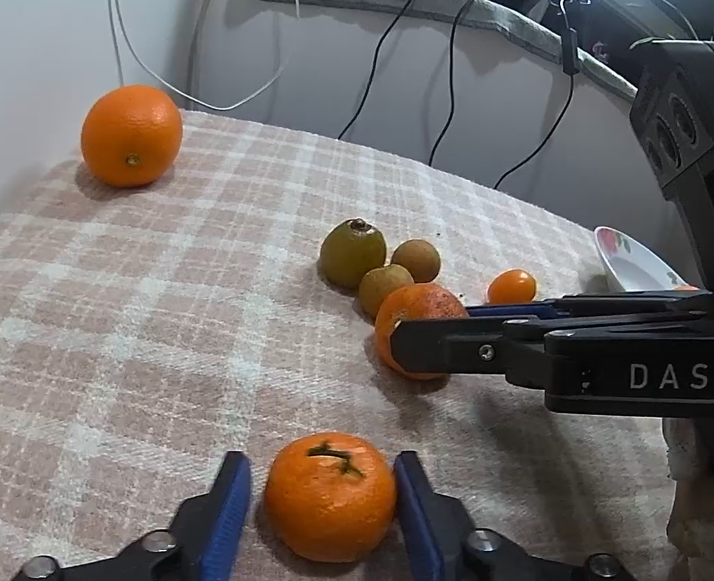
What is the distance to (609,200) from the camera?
587mm

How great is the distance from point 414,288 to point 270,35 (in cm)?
44.6

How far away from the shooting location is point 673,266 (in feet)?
2.168

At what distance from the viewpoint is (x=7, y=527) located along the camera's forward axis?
0.240 feet

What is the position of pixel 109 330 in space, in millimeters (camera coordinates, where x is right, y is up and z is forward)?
(-95, -13, 140)

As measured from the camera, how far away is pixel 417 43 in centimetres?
45.7

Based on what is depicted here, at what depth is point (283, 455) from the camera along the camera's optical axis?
105 millimetres

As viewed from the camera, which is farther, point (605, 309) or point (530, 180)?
point (530, 180)

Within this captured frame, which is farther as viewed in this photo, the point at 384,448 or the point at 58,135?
the point at 58,135

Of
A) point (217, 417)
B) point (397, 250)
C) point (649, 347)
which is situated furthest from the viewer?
point (397, 250)

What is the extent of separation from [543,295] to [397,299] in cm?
15.1

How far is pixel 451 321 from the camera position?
138 millimetres

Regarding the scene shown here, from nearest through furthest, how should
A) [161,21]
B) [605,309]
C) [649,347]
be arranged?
1. [649,347]
2. [605,309]
3. [161,21]

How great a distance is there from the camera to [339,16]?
17.02 inches

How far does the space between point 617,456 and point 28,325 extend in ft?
0.916

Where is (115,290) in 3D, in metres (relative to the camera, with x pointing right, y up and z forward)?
(-0.103, 0.003, 0.158)

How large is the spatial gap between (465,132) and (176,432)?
0.537 meters

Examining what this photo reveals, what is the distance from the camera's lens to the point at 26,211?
0.182m

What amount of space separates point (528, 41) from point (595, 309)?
455 mm

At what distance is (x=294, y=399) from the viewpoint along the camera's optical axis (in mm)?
144

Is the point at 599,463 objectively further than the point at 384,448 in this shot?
Yes

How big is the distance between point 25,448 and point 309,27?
51.5cm

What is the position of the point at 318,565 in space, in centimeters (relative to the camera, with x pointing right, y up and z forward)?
(-1.0, -7.8, 10.0)
